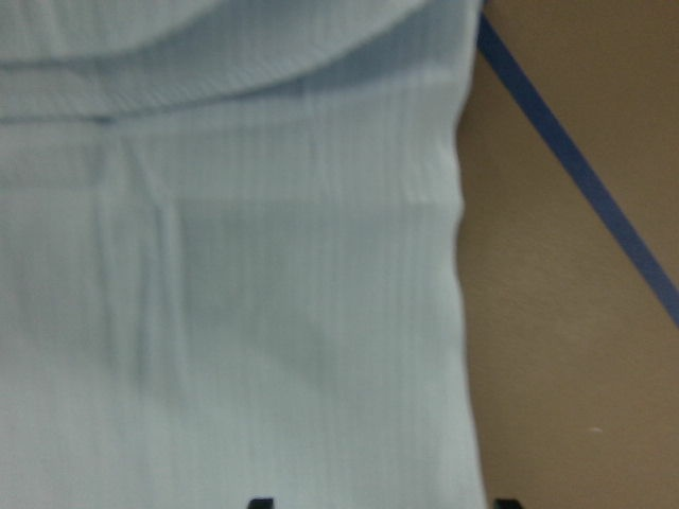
[request] How far away from the viewer does the surface at 569,102 sit? Reply in plain English.
[reply] About 0.213 m.
[request] How far off is the surface at 292,323 from whoever took this picture? Reply in plain English.
[reply] I'd say 0.221 m.
[request] Could you tell me how far apart the surface at 292,323 and the surface at 258,122 really are? Reply in plain English.
[reply] It comes to 0.089 m.
[request] What is the distance between the camera and the surface at 623,28? Reply in plain English.
[reply] It's roughly 0.209 m from the lens.
[request] I want to know how far the surface at 49,423 is from the camera. Reply in plain English.
[reply] About 0.221 m.
